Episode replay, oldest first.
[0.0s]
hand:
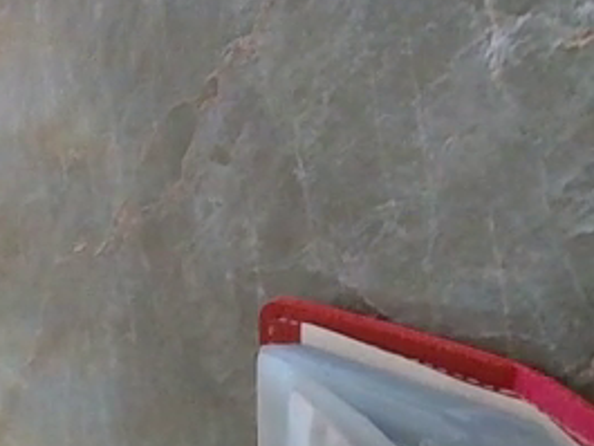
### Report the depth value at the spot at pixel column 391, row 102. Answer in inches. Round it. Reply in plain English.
5in, roughly.

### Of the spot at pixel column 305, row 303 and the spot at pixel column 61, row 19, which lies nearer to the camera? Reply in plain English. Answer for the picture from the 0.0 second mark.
The spot at pixel column 305, row 303 sits closer.

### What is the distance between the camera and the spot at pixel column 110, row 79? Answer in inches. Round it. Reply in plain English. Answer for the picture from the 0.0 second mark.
I'd say 9in.

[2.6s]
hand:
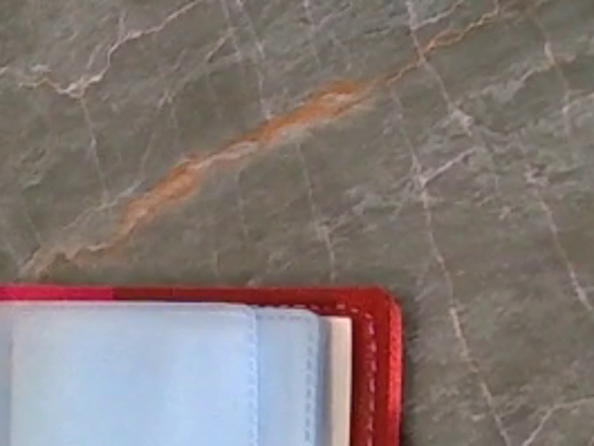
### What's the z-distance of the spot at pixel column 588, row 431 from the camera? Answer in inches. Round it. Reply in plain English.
Somewhere near 4in.

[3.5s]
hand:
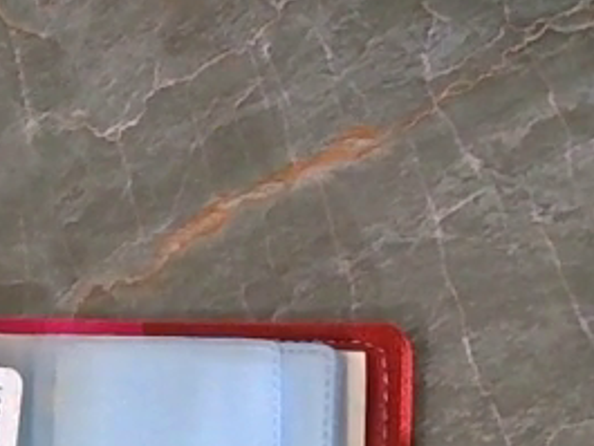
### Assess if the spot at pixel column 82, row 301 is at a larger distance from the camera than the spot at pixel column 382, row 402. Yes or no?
yes

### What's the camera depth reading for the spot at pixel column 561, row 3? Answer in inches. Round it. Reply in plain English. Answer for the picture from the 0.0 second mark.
Close to 4in.

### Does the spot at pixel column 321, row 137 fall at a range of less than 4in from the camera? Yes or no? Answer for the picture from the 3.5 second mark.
no

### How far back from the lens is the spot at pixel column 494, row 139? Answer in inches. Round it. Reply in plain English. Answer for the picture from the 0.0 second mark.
Its depth is about 4in.

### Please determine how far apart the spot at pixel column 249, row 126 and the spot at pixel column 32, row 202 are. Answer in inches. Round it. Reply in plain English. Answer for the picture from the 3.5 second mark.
Roughly 2in in a straight line.

